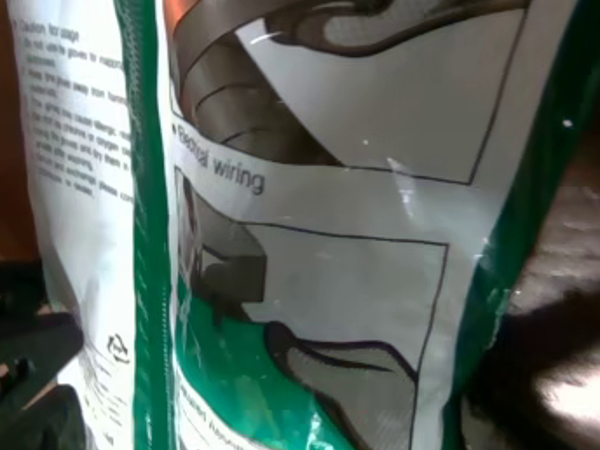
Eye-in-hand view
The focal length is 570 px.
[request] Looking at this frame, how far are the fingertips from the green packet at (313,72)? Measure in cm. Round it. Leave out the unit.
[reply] 6
